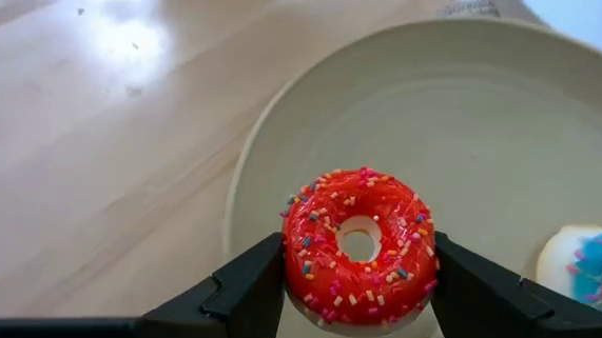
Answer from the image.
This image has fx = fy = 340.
[request] Would the red-iced donut go between two walls 2 cm apart? Return JSON.
[reply] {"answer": false}
[request] Identify whichever of the beige plate and the red-iced donut lies farther from the camera. Return JSON.
[reply] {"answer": "beige plate"}
